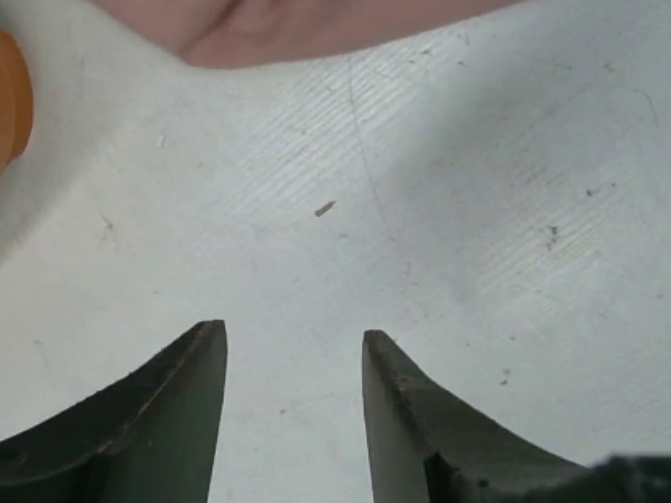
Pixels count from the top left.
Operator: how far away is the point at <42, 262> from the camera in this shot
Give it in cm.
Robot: 36.6 centimetres
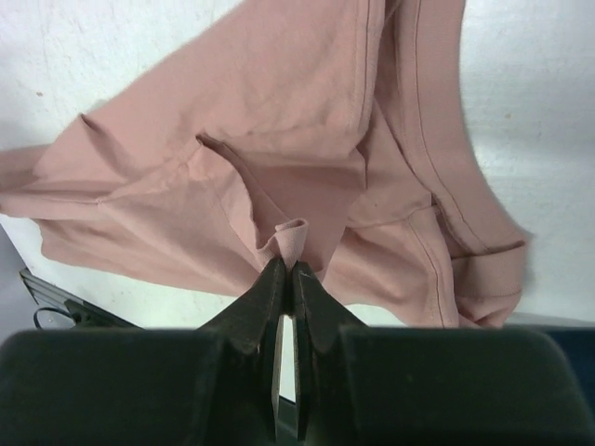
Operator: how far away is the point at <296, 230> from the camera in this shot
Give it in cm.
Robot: 13.8 centimetres
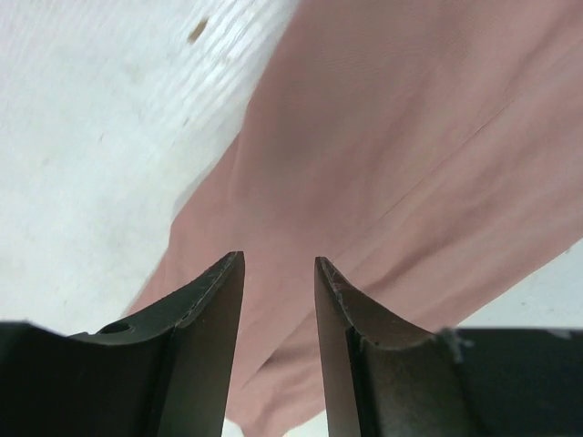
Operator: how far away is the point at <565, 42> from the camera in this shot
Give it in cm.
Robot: 15.6 centimetres
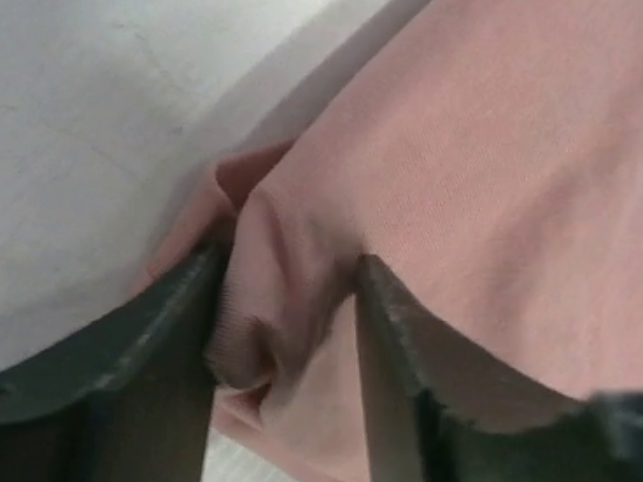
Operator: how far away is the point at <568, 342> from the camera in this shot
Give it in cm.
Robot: 21.6 centimetres
